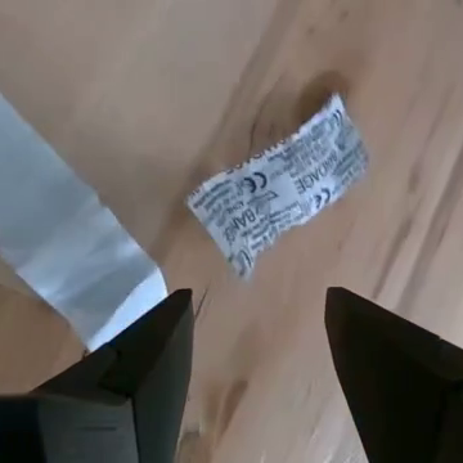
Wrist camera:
Query: If the plain white sachet at <18, 225> should be pushed toward the printed sachet at <282, 184>, do the fingers go on its right or left side in the camera image?
Result: left
Query: Excluding the object nearer the left edge of the view, which one remains, the plain white sachet at <18, 225> or the printed sachet at <282, 184>?
Result: the printed sachet
